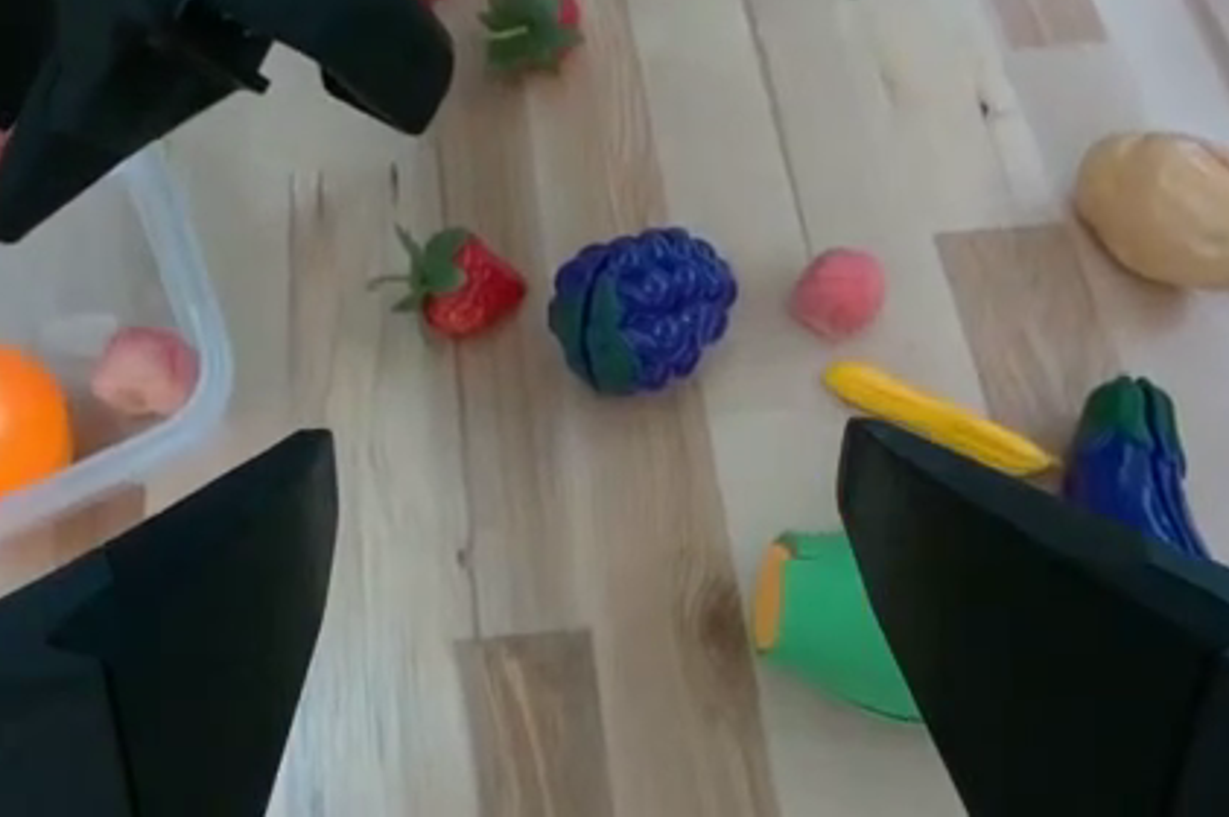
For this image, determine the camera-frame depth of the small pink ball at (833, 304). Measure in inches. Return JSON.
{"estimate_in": 11.6}

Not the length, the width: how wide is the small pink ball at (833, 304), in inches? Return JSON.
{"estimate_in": 1.0}

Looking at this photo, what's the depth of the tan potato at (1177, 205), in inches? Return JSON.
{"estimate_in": 11.2}

